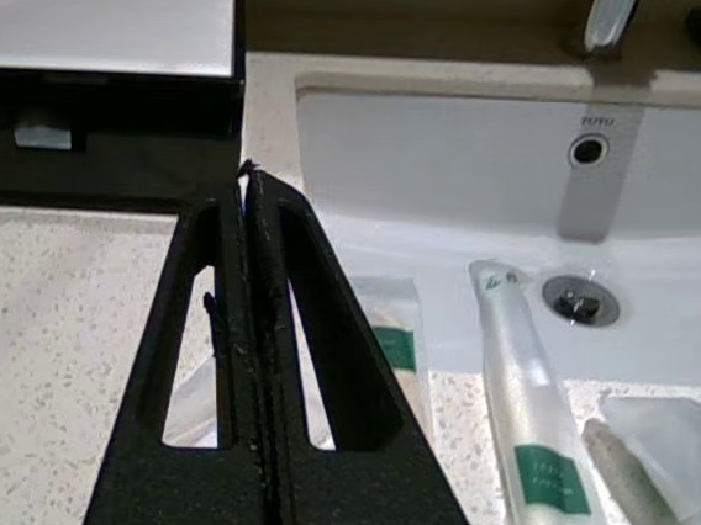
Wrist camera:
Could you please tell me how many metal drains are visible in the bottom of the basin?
Just one.

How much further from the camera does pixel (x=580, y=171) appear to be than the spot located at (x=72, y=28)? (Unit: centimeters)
21.6 centimeters.

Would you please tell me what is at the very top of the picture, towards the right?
It is the end of a shiny metal faucet.

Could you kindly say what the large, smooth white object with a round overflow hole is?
It is a sink.

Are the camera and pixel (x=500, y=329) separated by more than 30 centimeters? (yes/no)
Yes.

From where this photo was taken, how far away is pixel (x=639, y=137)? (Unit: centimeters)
70.1 centimeters.

